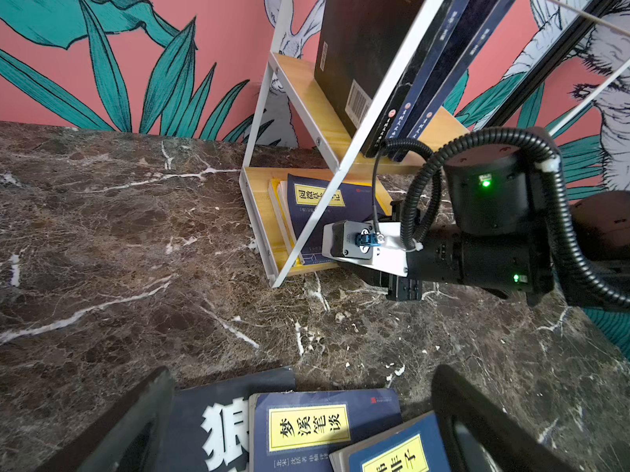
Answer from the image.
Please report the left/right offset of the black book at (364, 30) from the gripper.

5.7 centimeters right

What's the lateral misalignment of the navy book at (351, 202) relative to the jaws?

8.7 centimeters right

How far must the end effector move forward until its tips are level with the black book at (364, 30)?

20.3 centimeters

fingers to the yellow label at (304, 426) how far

21.7 centimeters

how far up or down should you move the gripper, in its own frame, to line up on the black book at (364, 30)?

12.6 centimeters up

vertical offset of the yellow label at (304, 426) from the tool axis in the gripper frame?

19.7 centimeters down

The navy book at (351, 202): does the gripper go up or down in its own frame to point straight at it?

down

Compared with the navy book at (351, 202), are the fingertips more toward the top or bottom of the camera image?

bottom

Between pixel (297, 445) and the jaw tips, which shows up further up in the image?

the jaw tips

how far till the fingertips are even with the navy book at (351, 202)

33.6 centimeters

